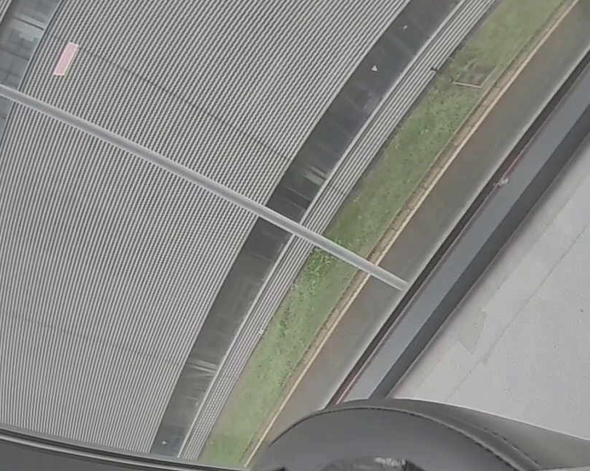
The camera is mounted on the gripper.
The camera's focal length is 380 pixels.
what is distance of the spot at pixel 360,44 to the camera It's 574 mm away.
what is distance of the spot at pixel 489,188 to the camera It's 692 mm away.
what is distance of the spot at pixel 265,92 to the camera It's 579 mm away.
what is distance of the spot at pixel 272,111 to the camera It's 592 mm away.
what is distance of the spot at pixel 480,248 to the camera It's 654 mm away.
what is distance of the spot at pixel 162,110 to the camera It's 555 mm away.
